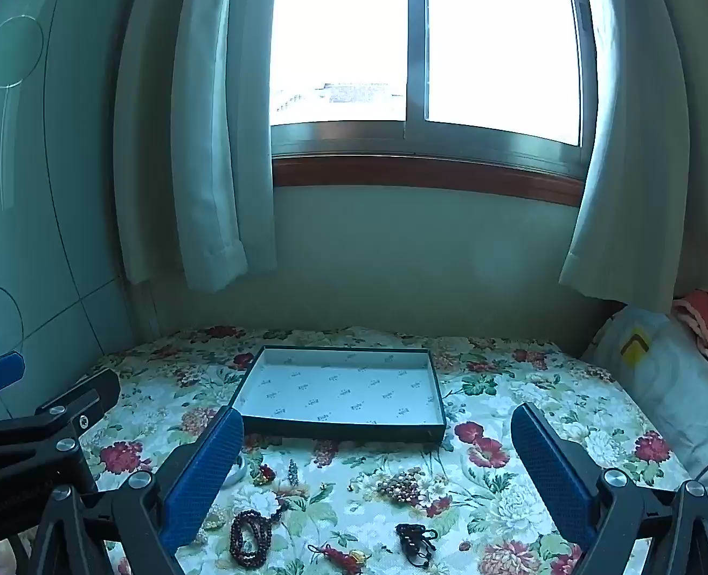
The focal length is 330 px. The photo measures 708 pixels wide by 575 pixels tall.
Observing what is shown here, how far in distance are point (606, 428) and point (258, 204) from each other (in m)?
0.815

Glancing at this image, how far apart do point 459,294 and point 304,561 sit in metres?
0.698

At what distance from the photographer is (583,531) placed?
51 mm

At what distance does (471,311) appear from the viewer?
82.3 cm

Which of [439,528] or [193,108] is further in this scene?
[193,108]

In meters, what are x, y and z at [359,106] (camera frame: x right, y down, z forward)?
(0.006, -0.499, 0.813)

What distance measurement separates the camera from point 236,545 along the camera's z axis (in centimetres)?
26.6

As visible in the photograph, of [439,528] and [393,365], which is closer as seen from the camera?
[439,528]

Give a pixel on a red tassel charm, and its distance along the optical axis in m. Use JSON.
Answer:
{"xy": [341, 555], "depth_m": 0.263}

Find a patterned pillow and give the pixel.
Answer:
(685, 387)

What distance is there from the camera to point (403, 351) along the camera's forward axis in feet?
2.033

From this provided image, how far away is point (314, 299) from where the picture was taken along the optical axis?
85.0 cm

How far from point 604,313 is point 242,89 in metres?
1.109

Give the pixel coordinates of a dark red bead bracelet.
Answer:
(249, 538)

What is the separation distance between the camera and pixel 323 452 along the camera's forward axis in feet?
1.382

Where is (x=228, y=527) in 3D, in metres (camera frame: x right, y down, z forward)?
(-0.156, 0.278, 0.294)

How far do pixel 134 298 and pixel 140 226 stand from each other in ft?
0.997

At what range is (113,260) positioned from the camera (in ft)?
2.538

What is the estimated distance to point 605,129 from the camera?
1.589 feet
